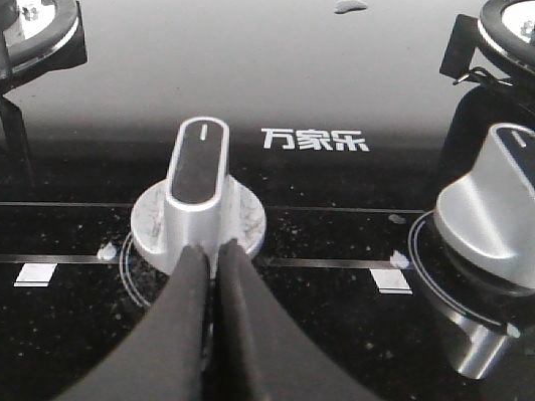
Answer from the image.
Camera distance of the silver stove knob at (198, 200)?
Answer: Roughly 13.0 centimetres
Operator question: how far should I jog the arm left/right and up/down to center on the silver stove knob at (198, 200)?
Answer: Left 0.3 centimetres; up 1.1 centimetres
